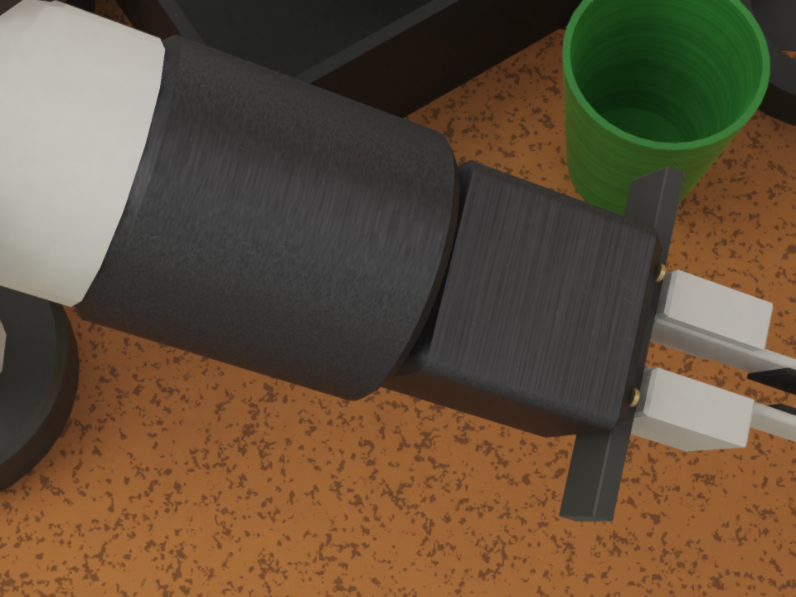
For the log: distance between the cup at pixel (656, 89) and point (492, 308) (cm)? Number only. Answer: 33.8
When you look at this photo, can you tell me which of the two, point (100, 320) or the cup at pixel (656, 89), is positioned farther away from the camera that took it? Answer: cup at pixel (656, 89)
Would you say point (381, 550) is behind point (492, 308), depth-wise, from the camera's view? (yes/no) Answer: yes
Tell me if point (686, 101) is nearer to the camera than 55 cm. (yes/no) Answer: no
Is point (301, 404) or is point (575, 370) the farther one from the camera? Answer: point (301, 404)
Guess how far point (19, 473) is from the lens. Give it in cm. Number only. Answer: 63.7
